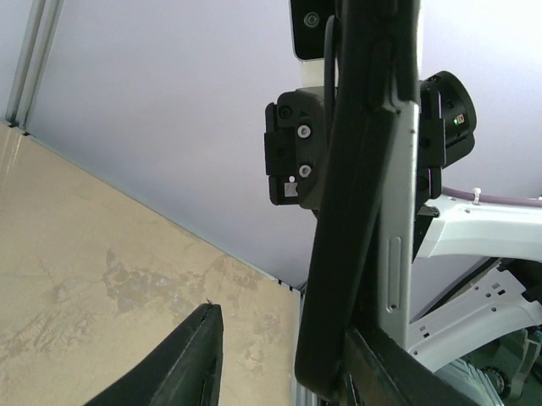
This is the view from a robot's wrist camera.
sensor-to-spot at <90, 20> distance ... 591 mm
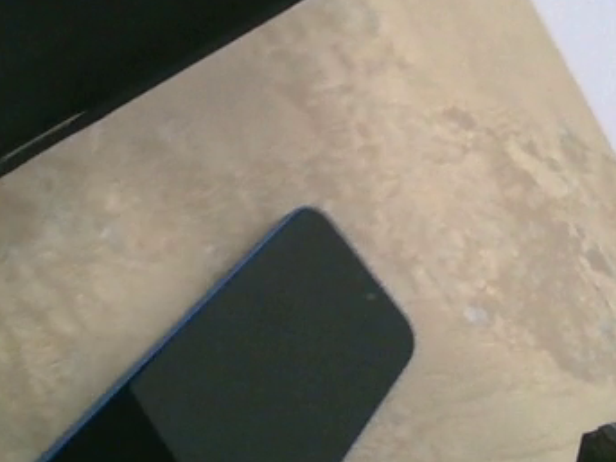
sensor-to-spot at <185, 44> distance ... 158 mm
